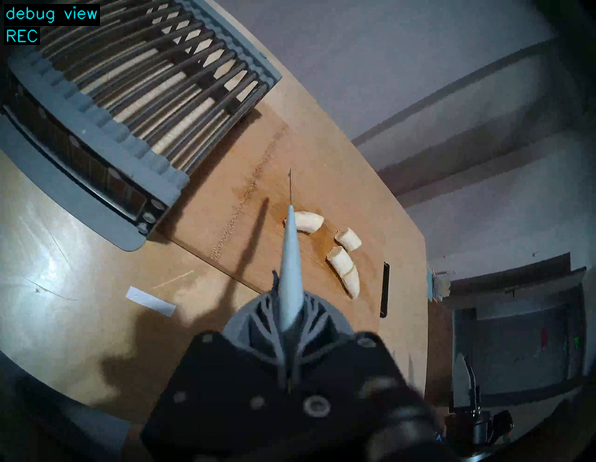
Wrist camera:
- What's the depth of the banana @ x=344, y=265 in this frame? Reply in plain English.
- I'd say 330 mm.
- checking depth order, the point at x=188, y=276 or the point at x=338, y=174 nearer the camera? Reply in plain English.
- The point at x=188, y=276 sits closer.
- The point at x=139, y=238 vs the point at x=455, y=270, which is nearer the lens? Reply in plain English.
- The nearer one is the point at x=139, y=238.
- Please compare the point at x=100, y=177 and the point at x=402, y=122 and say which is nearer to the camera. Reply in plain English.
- Should be the point at x=100, y=177.
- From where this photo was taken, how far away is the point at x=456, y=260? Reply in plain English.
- 2588 mm, roughly.
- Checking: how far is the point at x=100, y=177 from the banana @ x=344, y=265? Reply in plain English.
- 300 mm or so.
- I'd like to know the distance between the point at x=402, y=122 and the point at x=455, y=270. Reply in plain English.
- I get 2270 mm.
